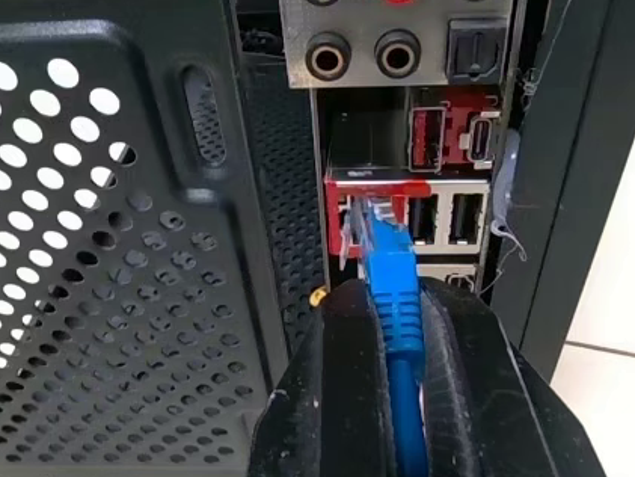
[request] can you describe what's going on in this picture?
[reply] a black gripper is holding a blue network cable with its plug up against the ports on the back of a computer. there are audio jacks at the top and several usb ports around the plug. a black panel with lots of round holes fills the left side.
[request] What's the range from the camera to the port at pixel (421,219) in cm? Number only.
[reply] 12.5
[request] Give me the difference in range between the spot at (195,73) and the spot at (359,311), the first being farther. (in cm) Number only.
[reply] 2.3
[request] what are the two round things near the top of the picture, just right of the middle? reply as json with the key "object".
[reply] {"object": "audio jacks"}
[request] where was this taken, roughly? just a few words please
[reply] at the back of a desktop computer
